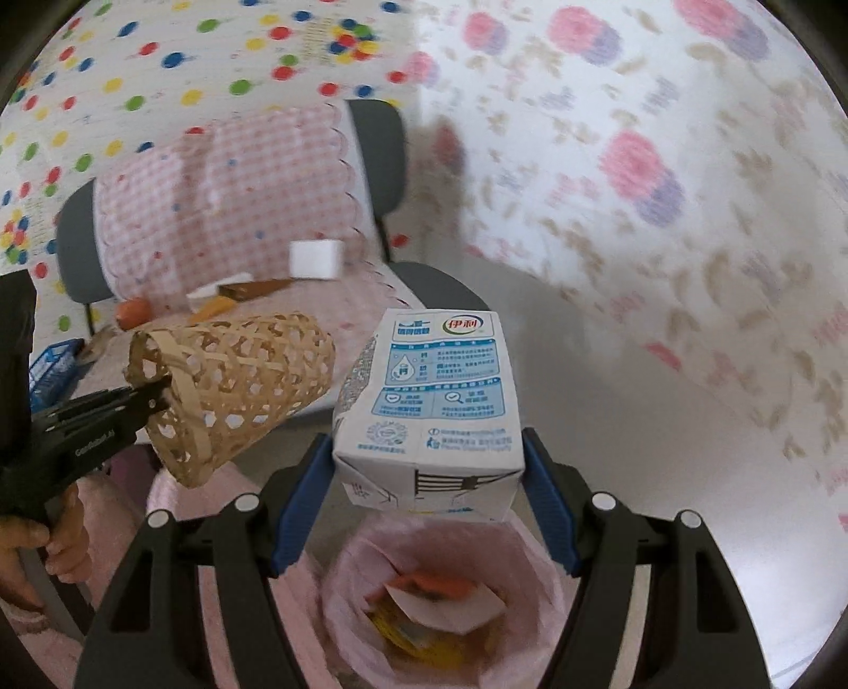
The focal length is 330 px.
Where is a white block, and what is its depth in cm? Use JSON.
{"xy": [316, 258], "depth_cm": 53.3}
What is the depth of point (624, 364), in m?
0.49
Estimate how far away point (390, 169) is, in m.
0.55
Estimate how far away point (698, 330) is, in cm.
34.5
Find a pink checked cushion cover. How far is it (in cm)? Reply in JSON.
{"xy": [232, 179], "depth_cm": 46.1}
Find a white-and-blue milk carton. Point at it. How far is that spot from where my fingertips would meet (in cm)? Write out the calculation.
Where the fingertips would meet: at (426, 447), depth ≈ 12.9 cm
White-and-blue milk carton: at (435, 403), depth ≈ 11.9 cm
Ahead = object depth − fingertip depth = 11.9 − 12.9 = -1.0 cm
Right of the fingertips ≈ 0.3 cm
Down from the fingertips ≈ -2.0 cm
Distance = √(ahead² + right² + down²) = √((-1.0)² + 0.3² + (-2.0)²) = 2.3 cm
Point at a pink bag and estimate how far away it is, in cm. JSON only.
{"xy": [350, 562], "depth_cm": 32.7}
